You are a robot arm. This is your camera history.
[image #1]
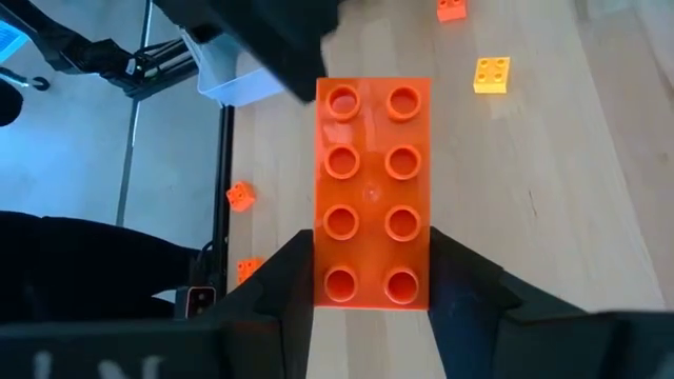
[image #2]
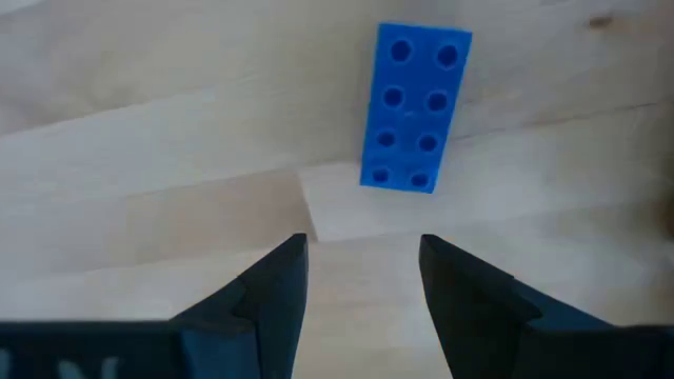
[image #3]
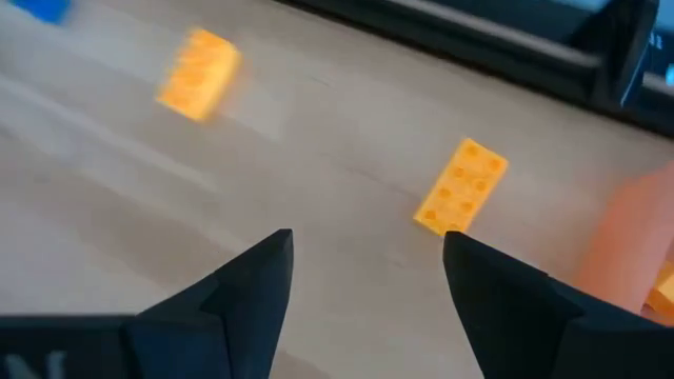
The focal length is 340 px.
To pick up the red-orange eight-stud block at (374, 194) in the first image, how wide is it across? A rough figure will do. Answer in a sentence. I'd put it at 32 millimetres.
